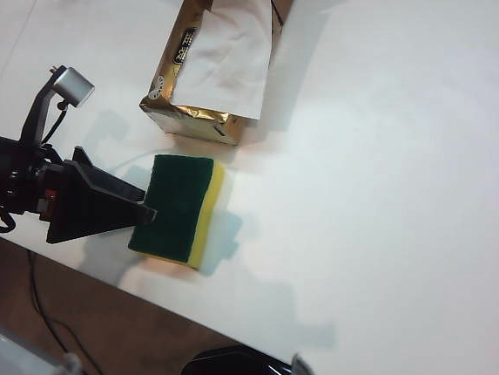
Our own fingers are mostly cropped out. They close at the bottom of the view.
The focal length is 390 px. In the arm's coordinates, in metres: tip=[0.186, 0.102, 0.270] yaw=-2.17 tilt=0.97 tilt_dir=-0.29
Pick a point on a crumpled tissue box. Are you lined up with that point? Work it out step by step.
Crumpled tissue box: at (211, 74)
Spot straight below the gripper: (348, 361)
Offset right in the image ≈ -0.094 m
Offset up in the image ≈ 0.247 m
Image right, in the arm's axes = (cos(yaw), sin(yaw)) = (cos(-2.17), sin(-2.17)) = (-0.564, -0.826)
Image up, in the arm's axes = (-sin(yaw), cos(yaw)) = (0.826, -0.564)
Move = offset right × image right + offset up × image up = -0.094 × (-0.564, -0.826) + 0.247 × (0.826, -0.564) = (0.257, -0.062) m
New position = tip + move = (0.186, 0.102) + (0.257, -0.062) = (0.443, 0.040) m
Length of the move = √(0.257² + (-0.062)²) = 0.264 m
Lined up (within 0.02 m)? 0.264 ≥ 0.02, so no
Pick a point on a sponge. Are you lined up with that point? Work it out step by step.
Sponge: at (176, 209)
Spot straight below the gripper: (348, 361)
Offset right in the image ≈ -0.145 m
Offset up in the image ≈ 0.132 m
Image right, in the arm's axes = (cos(yaw), sin(yaw)) = (cos(-2.17), sin(-2.17)) = (-0.564, -0.826)
Image up, in the arm's axes = (-sin(yaw), cos(yaw)) = (0.826, -0.564)
Move = offset right × image right + offset up × image up = -0.145 × (-0.564, -0.826) + 0.132 × (0.826, -0.564) = (0.191, 0.045) m
New position = tip + move = (0.186, 0.102) + (0.191, 0.045) = (0.377, 0.147) m
Length of the move = √(0.191² + 0.045²) = 0.196 m
Lined up (within 0.02 m)? 0.196 ≥ 0.02, so no
